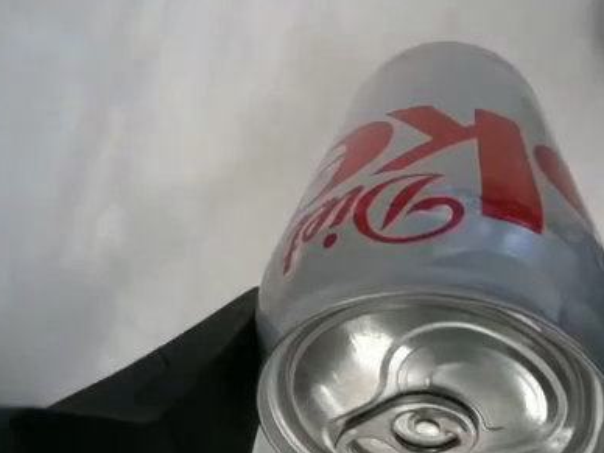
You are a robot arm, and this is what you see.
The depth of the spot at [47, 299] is 30.0 cm.
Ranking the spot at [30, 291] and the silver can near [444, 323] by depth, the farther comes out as the spot at [30, 291].
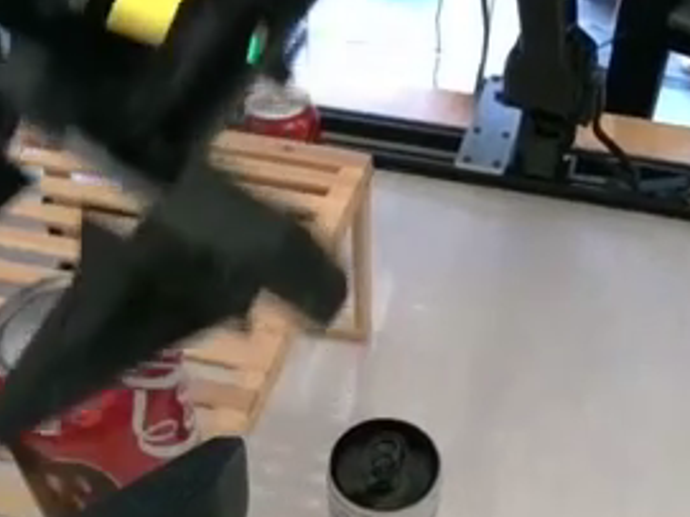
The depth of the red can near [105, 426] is 28.8 cm.
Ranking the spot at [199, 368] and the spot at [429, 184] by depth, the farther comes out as the spot at [429, 184].
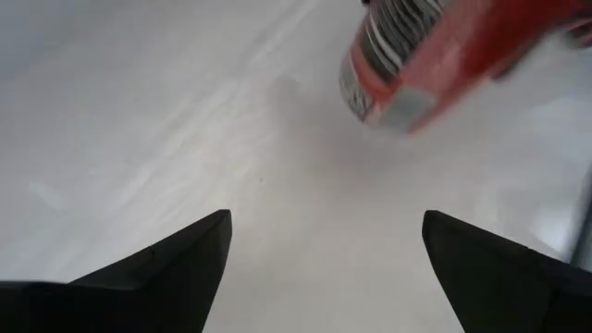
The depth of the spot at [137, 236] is 19.4 cm.
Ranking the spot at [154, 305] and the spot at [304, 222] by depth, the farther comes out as the spot at [304, 222].
